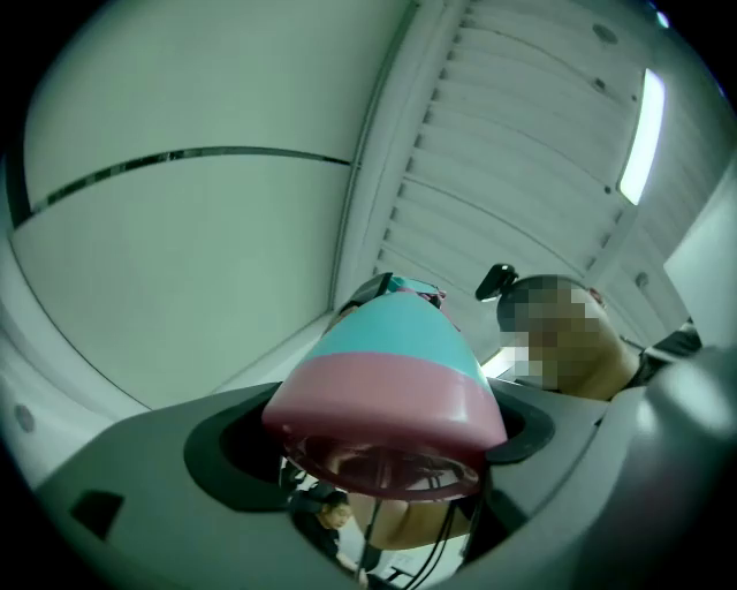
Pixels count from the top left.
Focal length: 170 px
- Pixel <312, 171> and pixel <458, 262>: which is further from the camera?
- Pixel <458, 262>.
- How far from the camera would you say pixel <343, 134> is?
- 1.03 m.
- Pixel <458, 262> from pixel <278, 375>, distance?
- 2.24 m.
- Does pixel <310, 252> appear deeper in the image than pixel <303, 229>?
- Yes.
- Pixel <485, 201> further away than pixel <278, 375>?
- No.
- Compute the norm of the vector from pixel <303, 229> to pixel <343, 134>.
- 0.82 m.
